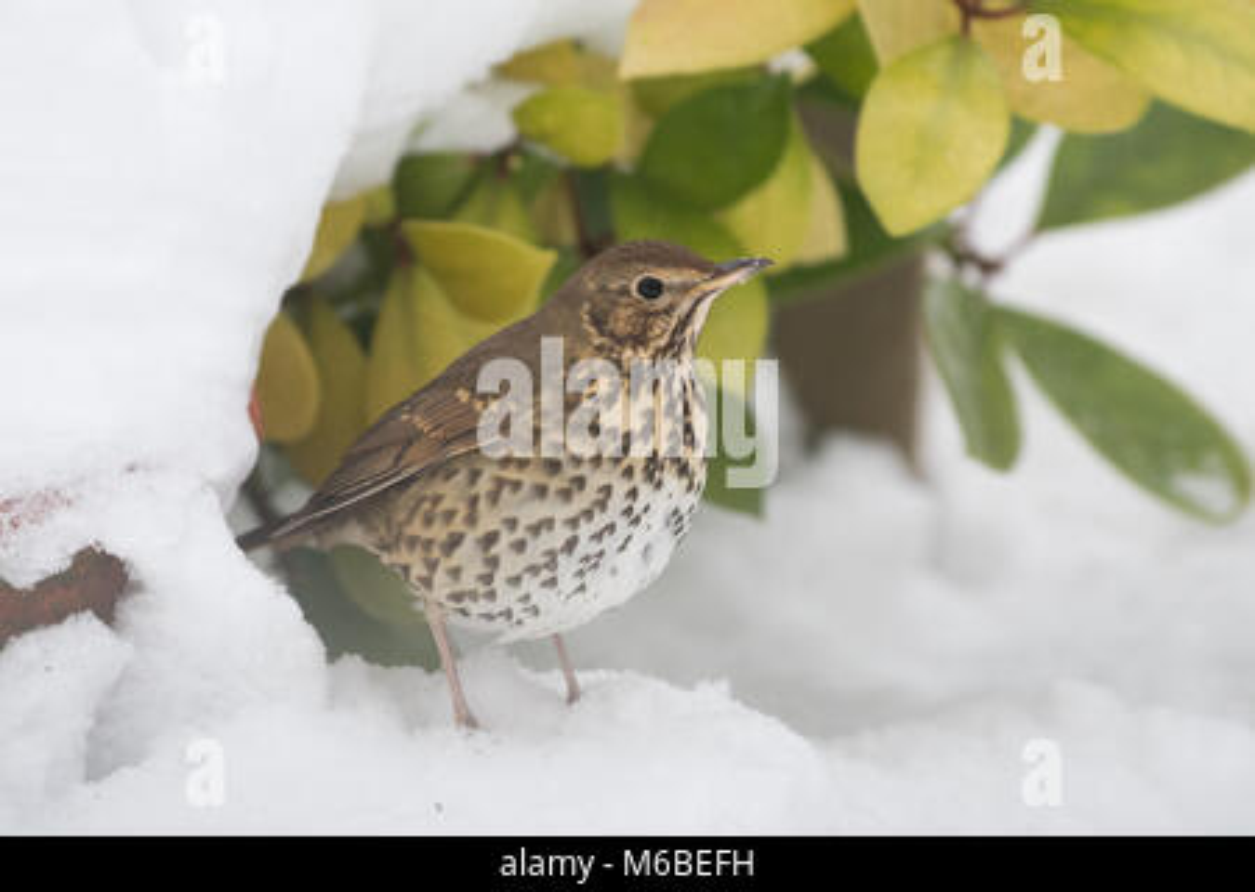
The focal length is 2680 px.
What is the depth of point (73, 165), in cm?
85.9
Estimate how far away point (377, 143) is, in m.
0.957
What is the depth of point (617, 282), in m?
0.868
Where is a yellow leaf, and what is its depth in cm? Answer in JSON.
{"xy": [930, 132], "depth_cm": 89.1}
